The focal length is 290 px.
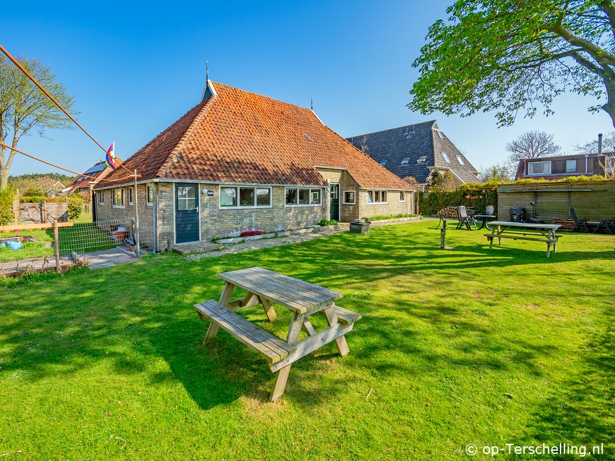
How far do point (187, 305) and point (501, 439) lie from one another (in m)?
5.10

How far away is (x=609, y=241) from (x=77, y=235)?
24.3 m

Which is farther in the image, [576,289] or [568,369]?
[576,289]

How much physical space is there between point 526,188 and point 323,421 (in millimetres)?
21125

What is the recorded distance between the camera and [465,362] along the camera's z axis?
3.81m

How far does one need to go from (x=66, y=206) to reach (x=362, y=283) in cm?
2448

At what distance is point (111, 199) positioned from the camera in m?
16.1

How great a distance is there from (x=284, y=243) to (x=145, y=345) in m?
8.23

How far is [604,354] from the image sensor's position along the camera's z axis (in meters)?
4.04

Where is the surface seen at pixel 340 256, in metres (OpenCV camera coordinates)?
(1.16, 0.91, 10.19)

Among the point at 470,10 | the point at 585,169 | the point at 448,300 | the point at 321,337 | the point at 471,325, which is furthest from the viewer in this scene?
the point at 585,169

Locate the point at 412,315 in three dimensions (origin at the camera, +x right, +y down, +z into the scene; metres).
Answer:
(1.90, 1.54, 5.25)

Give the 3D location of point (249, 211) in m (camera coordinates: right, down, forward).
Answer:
(-2.76, -0.90, 13.84)

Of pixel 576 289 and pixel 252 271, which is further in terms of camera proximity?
pixel 576 289

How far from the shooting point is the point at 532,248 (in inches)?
452

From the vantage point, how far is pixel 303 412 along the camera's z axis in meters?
2.96

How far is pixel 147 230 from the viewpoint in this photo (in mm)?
11789

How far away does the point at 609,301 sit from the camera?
5949 mm

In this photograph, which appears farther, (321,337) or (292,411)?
(321,337)

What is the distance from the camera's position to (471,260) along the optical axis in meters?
9.53

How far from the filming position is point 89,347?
4152 mm

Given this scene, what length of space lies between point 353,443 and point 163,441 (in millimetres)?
1702

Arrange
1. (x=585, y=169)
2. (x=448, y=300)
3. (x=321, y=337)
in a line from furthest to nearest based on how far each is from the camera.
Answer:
(x=585, y=169) → (x=448, y=300) → (x=321, y=337)
